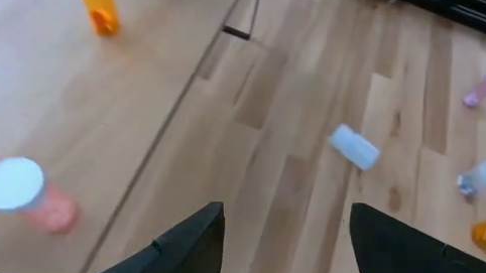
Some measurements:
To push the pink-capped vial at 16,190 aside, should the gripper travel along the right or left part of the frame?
Left.
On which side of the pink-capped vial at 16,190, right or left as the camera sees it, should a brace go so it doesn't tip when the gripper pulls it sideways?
Right.
